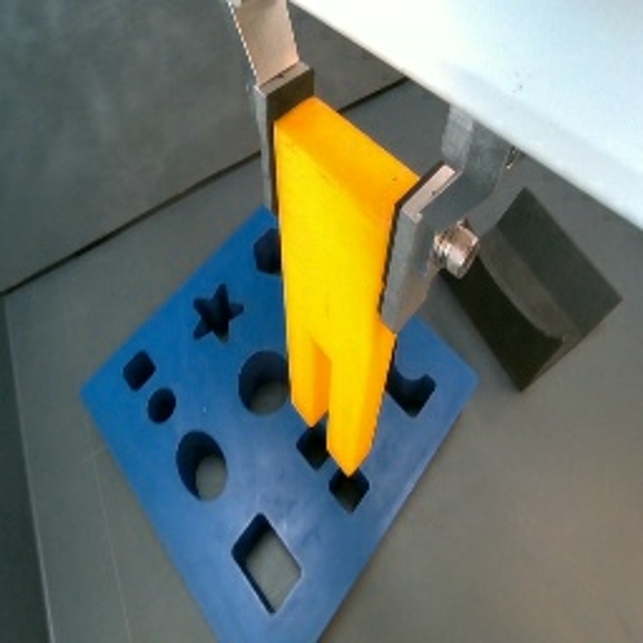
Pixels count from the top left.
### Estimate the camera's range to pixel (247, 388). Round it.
roughly 34 centimetres

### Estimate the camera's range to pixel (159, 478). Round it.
roughly 29 centimetres

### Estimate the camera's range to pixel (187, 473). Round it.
roughly 31 centimetres

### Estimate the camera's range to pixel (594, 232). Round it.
roughly 42 centimetres

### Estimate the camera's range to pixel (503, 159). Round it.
roughly 9 centimetres

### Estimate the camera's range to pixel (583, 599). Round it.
roughly 29 centimetres

